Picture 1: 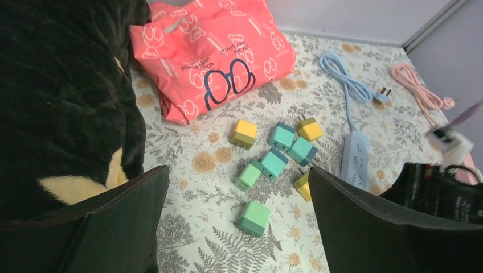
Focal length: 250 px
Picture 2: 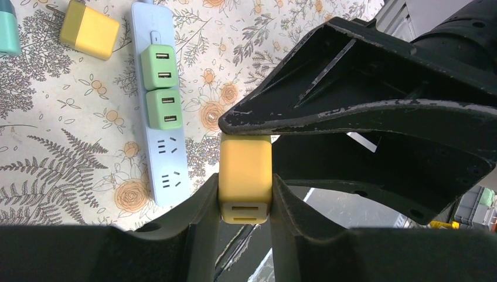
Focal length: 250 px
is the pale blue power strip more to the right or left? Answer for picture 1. right
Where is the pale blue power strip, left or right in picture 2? left
